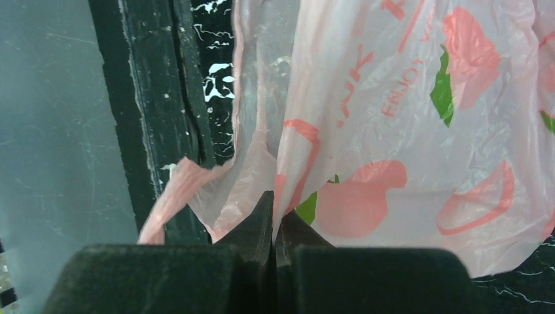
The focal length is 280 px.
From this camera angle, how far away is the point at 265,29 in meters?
0.269

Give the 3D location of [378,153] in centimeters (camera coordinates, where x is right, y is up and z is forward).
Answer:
(8.0, 0.5, 22.7)

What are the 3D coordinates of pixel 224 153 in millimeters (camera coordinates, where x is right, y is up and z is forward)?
(-63, 8, 330)

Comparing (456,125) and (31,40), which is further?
(31,40)

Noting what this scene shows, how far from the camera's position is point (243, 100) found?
0.294m

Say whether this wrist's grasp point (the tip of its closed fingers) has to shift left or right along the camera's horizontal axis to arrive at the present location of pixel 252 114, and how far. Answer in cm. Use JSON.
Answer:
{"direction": "left", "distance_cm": 2.3}

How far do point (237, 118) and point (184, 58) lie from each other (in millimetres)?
102

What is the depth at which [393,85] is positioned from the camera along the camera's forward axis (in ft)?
0.733

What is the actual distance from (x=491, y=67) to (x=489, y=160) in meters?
0.070

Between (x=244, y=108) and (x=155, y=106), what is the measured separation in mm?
136

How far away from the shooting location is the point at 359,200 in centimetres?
23.2

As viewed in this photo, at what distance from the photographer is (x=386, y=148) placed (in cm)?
22.6

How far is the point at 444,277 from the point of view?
0.032m

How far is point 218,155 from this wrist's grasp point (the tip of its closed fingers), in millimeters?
199

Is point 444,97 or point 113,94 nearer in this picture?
point 444,97

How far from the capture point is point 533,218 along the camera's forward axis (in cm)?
21.9

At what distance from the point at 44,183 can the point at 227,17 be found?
42.7cm

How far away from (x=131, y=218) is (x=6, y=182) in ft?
1.021

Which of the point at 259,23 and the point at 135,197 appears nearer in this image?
the point at 259,23

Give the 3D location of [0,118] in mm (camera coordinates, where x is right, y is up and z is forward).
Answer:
(-480, 71, 486)

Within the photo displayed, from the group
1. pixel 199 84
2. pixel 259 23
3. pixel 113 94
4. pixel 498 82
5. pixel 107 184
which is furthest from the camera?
pixel 107 184

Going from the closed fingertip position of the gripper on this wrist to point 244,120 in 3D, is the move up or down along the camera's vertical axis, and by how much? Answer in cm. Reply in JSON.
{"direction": "up", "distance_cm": 6.0}

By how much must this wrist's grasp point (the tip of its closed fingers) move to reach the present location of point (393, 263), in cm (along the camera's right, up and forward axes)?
(1.5, 0.7, -11.6)

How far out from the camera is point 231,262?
0.127 feet

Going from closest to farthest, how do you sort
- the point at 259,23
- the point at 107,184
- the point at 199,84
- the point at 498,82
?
the point at 498,82 < the point at 259,23 < the point at 199,84 < the point at 107,184

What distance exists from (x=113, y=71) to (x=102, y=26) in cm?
5.8

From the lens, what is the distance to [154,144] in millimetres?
368
